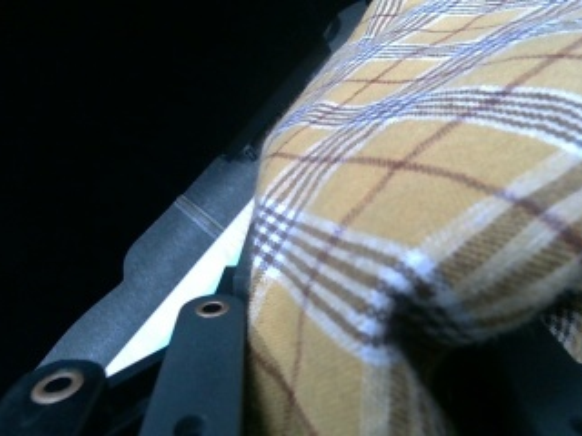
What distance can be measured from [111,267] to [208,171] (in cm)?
48.3

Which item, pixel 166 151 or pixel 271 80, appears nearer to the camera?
pixel 166 151

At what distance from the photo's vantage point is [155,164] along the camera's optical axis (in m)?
1.22

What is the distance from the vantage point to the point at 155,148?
1.20 metres

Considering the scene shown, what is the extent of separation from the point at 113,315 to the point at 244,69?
3.004 ft

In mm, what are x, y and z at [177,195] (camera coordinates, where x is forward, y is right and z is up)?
(1343, -386, 77)

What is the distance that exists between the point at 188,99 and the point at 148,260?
22.51 inches

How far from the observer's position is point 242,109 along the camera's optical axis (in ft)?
4.50

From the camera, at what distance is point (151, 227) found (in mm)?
1461

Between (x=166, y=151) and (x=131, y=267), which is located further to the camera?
(x=131, y=267)

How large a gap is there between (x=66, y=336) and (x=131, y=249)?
35.2 cm

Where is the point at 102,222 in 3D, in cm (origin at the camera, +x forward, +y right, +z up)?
(118.4, -56.4, -1.3)

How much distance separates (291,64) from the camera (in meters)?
1.44

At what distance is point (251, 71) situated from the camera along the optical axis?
1.33 meters

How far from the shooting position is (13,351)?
1.16 meters

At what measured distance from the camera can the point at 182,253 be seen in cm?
133.9
